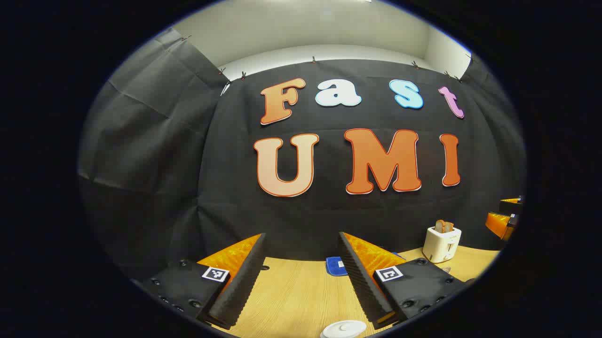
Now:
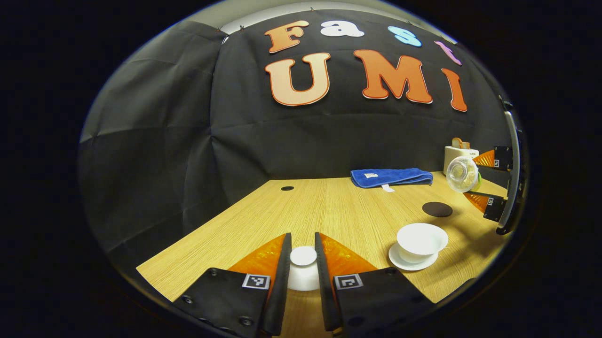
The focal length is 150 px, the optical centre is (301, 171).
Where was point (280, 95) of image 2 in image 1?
[265, 182]
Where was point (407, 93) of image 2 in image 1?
[394, 183]
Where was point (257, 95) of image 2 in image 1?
[245, 172]
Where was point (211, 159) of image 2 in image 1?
[196, 227]
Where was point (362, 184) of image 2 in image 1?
[332, 272]
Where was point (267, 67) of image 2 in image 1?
[256, 144]
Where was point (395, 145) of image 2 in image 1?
[375, 235]
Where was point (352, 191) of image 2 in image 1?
[321, 277]
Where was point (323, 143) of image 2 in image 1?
[302, 232]
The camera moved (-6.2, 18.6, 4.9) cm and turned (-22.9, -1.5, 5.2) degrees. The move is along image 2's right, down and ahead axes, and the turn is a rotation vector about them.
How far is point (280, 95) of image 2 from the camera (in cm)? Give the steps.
In image 1: (265, 182)
Lens distortion: too large to triangulate
Depth by eye: about 60.9 cm
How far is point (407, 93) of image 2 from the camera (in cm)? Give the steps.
In image 1: (394, 183)
Lens distortion: too large to triangulate
Depth by eye: about 45.8 cm
